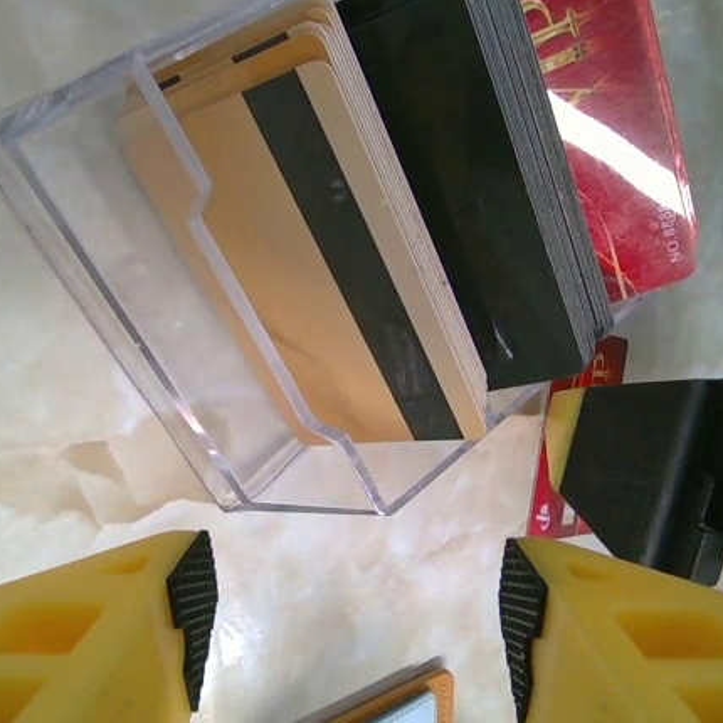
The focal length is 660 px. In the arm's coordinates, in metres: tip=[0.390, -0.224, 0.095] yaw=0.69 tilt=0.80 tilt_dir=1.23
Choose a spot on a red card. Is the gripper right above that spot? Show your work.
Red card: at (554, 520)
Going straight down, the gripper lands at: (133, 451)
Gap right in the picture ~ 0.170 m
Gap up in the picture ~ -0.057 m
Picture right, in the arm's axes = (cos(yaw), sin(yaw)) = (cos(0.69), sin(0.69)) = (0.771, 0.637)
Picture up, in the arm's axes = (-sin(yaw), cos(yaw)) = (-0.637, 0.771)
Move = gap right * picture right + gap up * picture up = 0.170 * (0.771, 0.637) + (-0.057) * (-0.637, 0.771) = (0.167, 0.064) m
Goal = tip + move = (0.390, -0.224) + (0.167, 0.064) = (0.557, -0.160) m
Distance to move = sqrt(0.167**2 + 0.064**2) = 0.179 m
Lined up (within 0.02 m)? 0.179 >= 0.02, so no
